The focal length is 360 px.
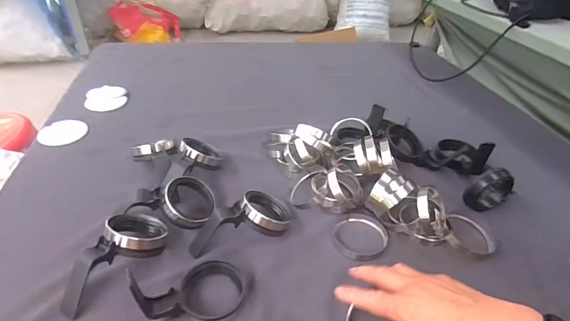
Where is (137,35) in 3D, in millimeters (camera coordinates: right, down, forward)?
(-883, -746, 2147)

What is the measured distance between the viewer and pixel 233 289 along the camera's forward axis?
0.405 m

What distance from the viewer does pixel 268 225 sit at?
1.511ft

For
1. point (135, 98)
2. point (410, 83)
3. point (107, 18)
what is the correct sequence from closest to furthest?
point (135, 98) < point (410, 83) < point (107, 18)

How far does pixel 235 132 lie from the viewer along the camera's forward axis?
0.690 metres

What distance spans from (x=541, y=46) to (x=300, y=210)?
0.522 m

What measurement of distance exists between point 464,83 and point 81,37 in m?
1.897

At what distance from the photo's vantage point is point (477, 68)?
986 mm

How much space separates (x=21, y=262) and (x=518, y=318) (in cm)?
52.0

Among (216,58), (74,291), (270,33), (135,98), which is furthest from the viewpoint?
(270,33)

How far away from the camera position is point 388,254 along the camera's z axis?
47.3 centimetres

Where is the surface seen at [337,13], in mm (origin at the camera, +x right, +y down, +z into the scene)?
(357, -1008, 2460)

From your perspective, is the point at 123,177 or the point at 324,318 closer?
the point at 324,318

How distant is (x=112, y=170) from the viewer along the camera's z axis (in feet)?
1.847

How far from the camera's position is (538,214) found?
511mm

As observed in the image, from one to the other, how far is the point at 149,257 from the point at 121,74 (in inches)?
21.14

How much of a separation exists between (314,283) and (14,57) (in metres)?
2.107

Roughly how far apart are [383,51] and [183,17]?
178.4cm

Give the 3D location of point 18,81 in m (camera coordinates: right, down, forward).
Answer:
(-1.341, -0.396, 1.808)

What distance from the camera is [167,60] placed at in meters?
0.912

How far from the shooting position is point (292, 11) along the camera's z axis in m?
2.401

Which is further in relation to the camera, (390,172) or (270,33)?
(270,33)

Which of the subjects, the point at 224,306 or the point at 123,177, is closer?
the point at 224,306
